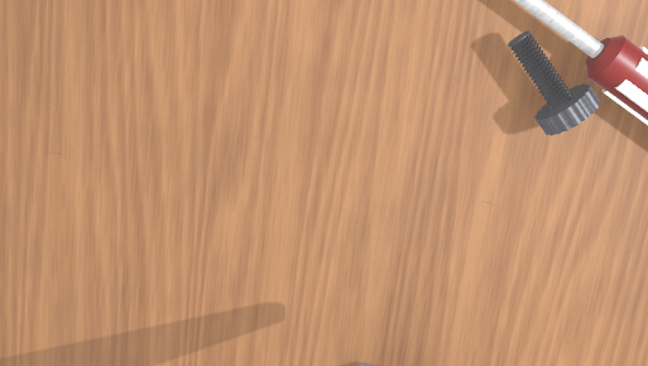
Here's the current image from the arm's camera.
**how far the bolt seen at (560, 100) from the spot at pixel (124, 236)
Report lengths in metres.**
Around 0.154 m, point to point.

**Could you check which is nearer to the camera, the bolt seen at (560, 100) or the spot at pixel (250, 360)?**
The nearer one is the bolt seen at (560, 100).

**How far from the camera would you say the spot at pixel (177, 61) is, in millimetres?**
Maybe 227 mm.

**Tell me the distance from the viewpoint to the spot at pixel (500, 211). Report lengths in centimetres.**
Maybe 23.9 cm.

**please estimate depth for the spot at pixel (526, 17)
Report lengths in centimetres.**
Its depth is about 22.4 cm.

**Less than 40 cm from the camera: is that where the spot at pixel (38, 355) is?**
Yes

